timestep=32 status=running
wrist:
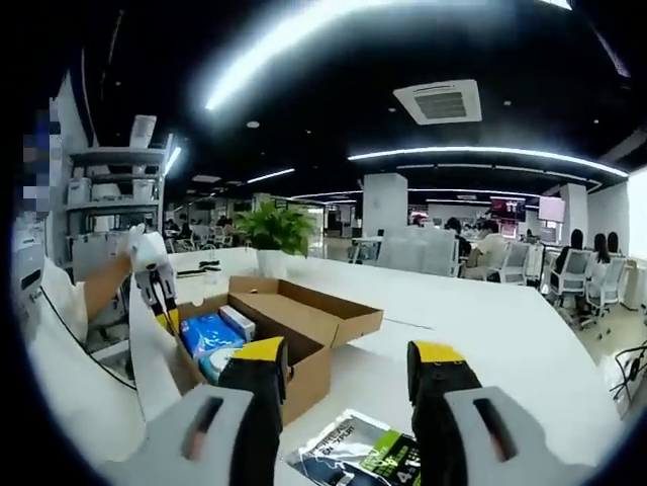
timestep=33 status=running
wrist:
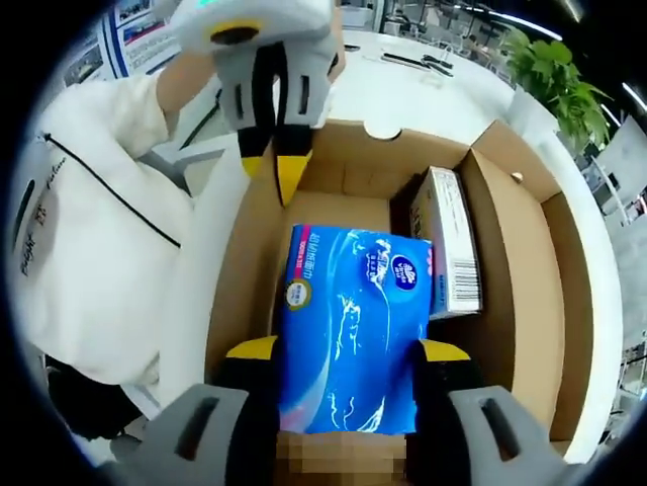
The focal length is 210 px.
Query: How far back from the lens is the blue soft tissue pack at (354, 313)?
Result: 0.11 metres
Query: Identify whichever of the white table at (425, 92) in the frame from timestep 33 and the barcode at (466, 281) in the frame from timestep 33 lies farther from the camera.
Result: the white table
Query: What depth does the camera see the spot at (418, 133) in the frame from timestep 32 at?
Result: 3.00 metres
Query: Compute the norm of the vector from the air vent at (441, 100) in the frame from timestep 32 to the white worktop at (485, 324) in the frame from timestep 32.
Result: 2.47 metres
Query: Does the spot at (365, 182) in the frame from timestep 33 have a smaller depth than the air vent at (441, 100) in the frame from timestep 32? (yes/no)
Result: yes
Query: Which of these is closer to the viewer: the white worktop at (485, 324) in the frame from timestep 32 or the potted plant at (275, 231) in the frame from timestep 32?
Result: the white worktop
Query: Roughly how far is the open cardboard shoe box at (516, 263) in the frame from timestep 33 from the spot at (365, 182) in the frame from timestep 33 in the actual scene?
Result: 0.15 metres
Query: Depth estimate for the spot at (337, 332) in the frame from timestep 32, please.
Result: 0.26 metres
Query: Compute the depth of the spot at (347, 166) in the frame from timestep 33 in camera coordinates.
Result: 0.18 metres
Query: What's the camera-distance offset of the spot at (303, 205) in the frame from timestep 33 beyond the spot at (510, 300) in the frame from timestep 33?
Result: 0.12 metres
